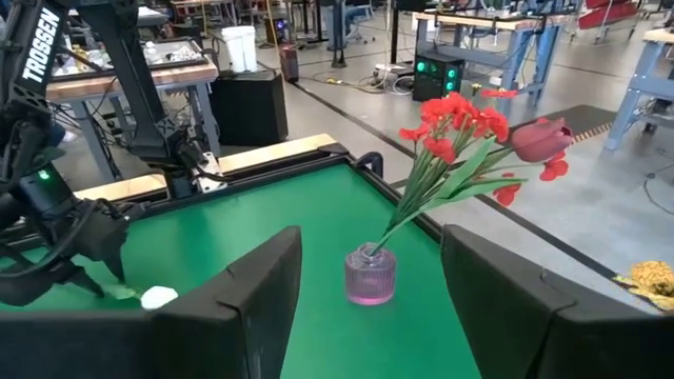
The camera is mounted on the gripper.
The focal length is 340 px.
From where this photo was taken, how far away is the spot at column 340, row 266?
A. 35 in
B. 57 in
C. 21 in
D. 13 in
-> C.
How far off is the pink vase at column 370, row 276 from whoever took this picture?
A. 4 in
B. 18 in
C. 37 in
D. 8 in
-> B.
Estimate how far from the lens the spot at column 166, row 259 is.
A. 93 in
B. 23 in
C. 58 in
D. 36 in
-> B.
